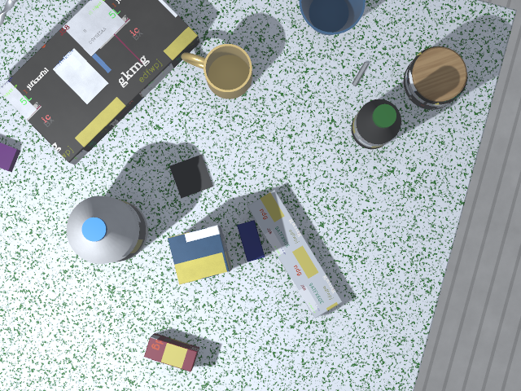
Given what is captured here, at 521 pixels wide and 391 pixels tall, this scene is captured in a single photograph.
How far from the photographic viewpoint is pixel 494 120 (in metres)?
3.121

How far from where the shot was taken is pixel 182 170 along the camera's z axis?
2185 millimetres

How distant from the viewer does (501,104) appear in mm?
3122

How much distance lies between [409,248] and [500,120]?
100.2 cm

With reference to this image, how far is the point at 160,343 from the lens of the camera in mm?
2096

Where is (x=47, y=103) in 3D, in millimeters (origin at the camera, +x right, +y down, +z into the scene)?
(-297, -129, 2115)

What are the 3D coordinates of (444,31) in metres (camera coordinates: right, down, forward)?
(0.266, -0.237, 2.196)

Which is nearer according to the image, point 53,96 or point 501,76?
point 53,96

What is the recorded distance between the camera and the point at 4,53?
2.196 metres

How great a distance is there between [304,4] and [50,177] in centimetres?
44.1

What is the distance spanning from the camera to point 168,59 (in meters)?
2.117

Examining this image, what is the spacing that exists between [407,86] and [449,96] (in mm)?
83

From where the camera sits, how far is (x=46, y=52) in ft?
6.946

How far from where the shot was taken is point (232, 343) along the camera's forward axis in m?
2.183

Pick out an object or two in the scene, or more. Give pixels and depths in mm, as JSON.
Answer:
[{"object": "tile", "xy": [191, 176], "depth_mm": 2185}, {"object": "box", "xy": [295, 253], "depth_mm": 2146}]

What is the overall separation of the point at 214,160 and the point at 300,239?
0.567ft

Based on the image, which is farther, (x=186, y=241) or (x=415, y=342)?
(x=415, y=342)

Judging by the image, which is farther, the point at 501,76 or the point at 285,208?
the point at 501,76
